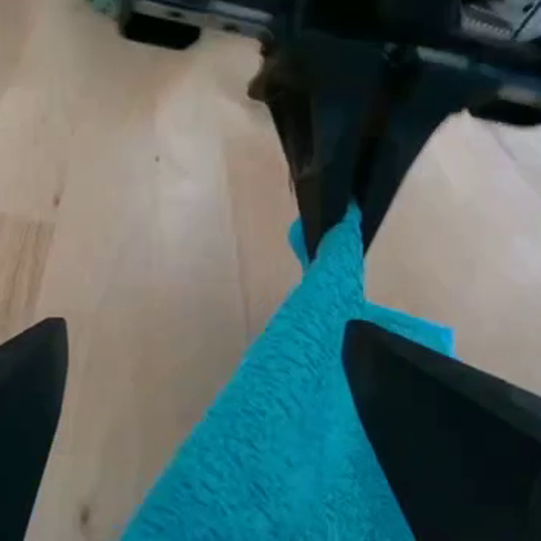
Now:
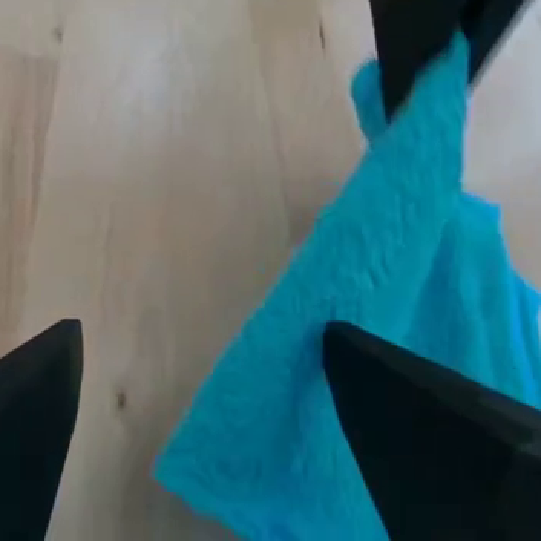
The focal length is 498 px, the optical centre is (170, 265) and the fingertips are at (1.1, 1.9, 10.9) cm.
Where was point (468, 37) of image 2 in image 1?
[359, 205]
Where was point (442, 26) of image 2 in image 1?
[341, 198]
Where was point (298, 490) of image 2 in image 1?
out of view
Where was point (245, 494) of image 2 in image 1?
out of view
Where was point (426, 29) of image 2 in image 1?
[330, 200]
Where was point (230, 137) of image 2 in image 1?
[200, 279]
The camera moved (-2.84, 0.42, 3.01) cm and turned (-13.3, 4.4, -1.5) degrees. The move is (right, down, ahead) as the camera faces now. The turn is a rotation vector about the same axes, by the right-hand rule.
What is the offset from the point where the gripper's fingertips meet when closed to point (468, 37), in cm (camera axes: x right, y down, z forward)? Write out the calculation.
Match in image 1: (359, 205)
Lens distortion: small
With the camera's turn undone = (359, 205) rotated by (13.3, -4.4, 1.5) degrees = (328, 90)
Parallax in x = 328 - 468 = -140 px
Pixels from centre = 328 - 170 = 158 px
Depth = (focal length · move right - pixels from centre · move ahead) / parallax = (498 · (-2.84) - 158 · 3.01) / (-140) = (-1414.32 - 475.58) / (-140) = -1889.9 / (-140) = 13.5 cm
Right of the camera ≈ 8.2 cm
Down from the camera ≈ -6.3 cm
Offset = (right, down, depth) - fingertips = (8.2, -6.3, 13.5) - (1.1, 1.9, 10.9) = (7.1, -8.2, 2.6) cm
Between the fingers? no
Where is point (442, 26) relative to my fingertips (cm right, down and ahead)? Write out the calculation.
Match in image 1: (341, 198)
Lens distortion: small
With the camera's turn undone = (341, 198) rotated by (13.3, -4.4, 1.5) degrees = (311, 82)
Parallax in x = 311 - 442 = -131 px
Pixels from centre = 311 - 170 = 141 px
Depth = (focal length · move right - pixels from centre · move ahead) / parallax = (498 · (-2.84) - 141 · 3.01) / (-131) = (-1414.32 - 424.41) / (-131) = -1838.73 / (-131) = 14.0 cm
Right of the camera = (x - centre x) · depth / focal length = (442 - 170) · 14.0 / 498 = 7.6 cm
Down from the camera = (y - centre y) · depth / focal length = (26 - 265) · 14.0 / 498 = -6.7 cm
Offset = (right, down, depth) - fingertips = (7.6, -6.7, 14.0) - (1.1, 1.9, 10.9) = (6.5, -8.6, 3.1) cm
Between the fingers? no
